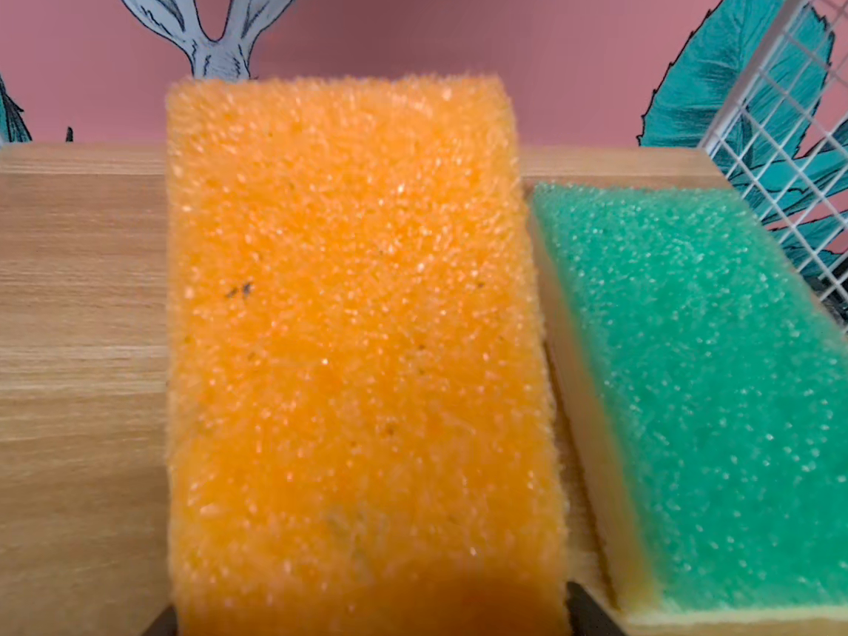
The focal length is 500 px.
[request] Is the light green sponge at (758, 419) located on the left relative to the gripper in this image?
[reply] Nope.
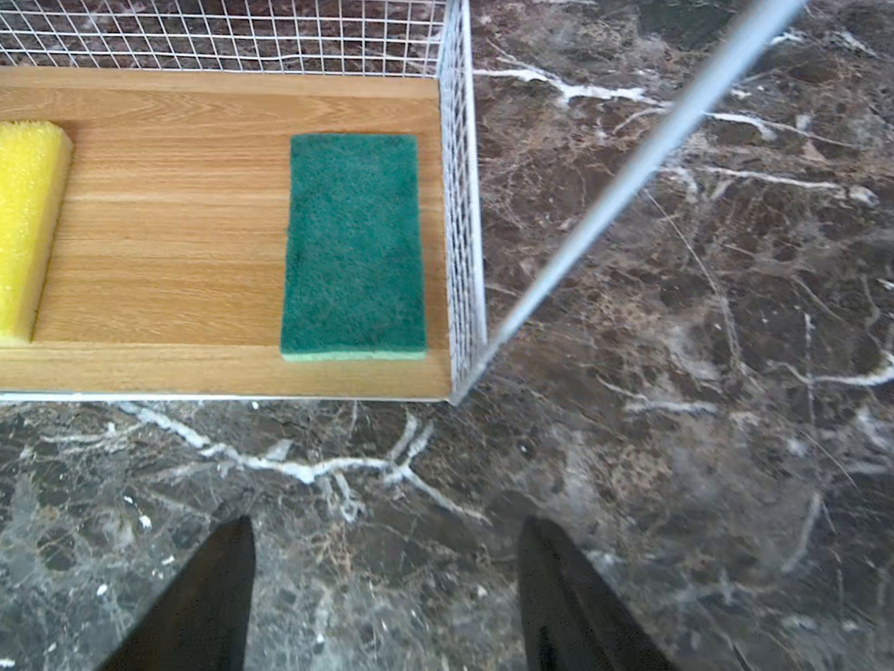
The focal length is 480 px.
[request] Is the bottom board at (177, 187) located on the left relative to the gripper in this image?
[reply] Yep.
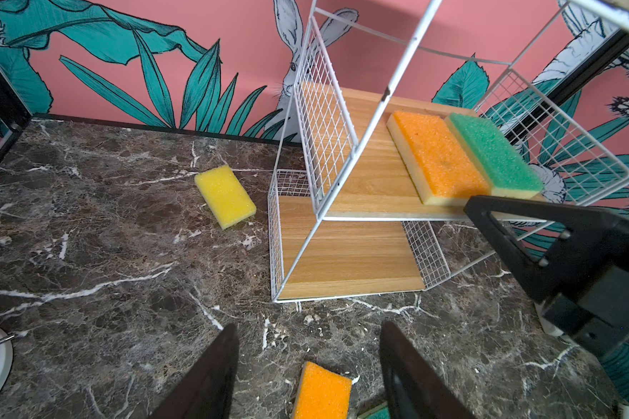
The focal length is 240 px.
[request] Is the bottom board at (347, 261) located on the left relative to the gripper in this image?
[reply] Nope.
